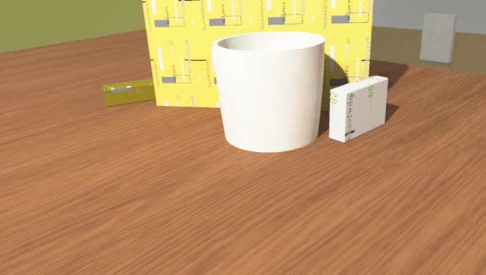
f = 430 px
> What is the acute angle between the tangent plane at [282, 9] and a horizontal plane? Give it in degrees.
About 90 degrees.
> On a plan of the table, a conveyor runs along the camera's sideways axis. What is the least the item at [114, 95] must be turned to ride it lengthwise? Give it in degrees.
About 20 degrees.
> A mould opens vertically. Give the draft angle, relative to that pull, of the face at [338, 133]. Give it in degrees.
About 0 degrees.
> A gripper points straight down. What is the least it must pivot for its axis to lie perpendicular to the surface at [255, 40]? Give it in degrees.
About 89 degrees.
